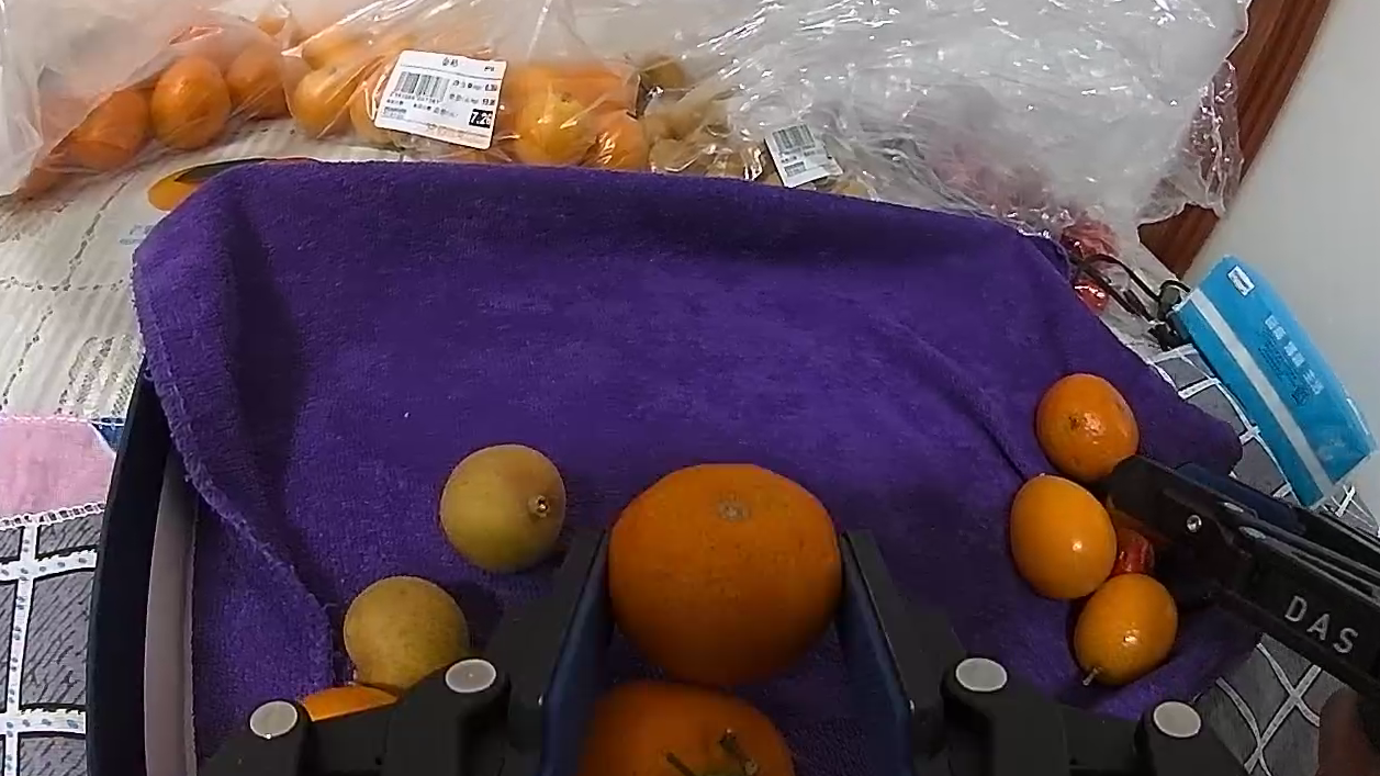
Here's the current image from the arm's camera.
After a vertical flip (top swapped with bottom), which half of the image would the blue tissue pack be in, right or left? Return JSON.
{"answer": "right"}
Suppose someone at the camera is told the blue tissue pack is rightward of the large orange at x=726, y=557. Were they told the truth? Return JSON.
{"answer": "yes"}
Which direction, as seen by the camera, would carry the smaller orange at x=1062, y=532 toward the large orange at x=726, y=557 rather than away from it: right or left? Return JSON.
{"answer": "left"}
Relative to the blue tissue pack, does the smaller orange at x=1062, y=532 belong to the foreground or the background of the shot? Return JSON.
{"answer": "the foreground"}
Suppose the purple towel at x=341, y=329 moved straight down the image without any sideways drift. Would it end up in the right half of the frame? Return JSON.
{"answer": "no"}
